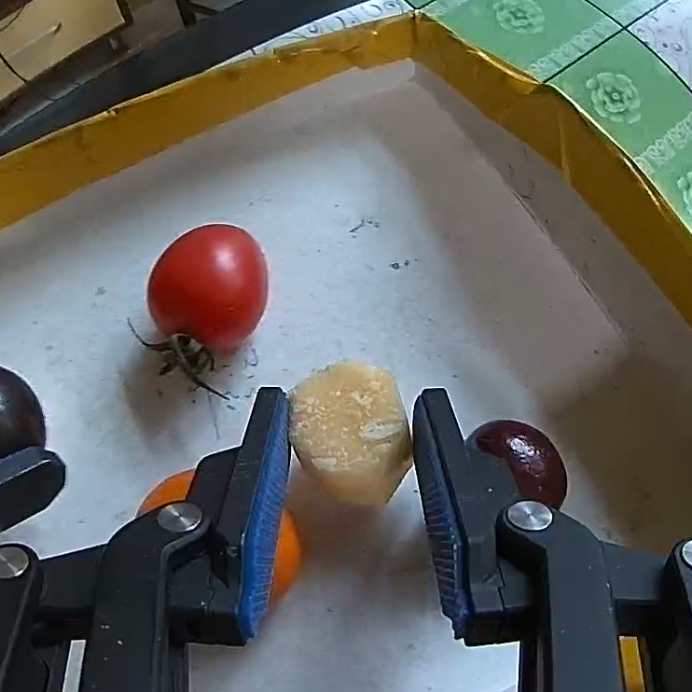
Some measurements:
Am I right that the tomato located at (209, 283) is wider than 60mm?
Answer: no
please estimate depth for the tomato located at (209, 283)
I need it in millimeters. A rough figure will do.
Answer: The distance from the camera to the tomato located at (209, 283) comes out to 135mm.
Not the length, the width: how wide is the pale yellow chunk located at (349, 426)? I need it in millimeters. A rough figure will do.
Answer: Measured across, the pale yellow chunk located at (349, 426) comes to 24mm.
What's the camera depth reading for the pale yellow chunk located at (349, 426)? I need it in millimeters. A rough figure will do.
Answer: The pale yellow chunk located at (349, 426) is at a depth of 114mm.
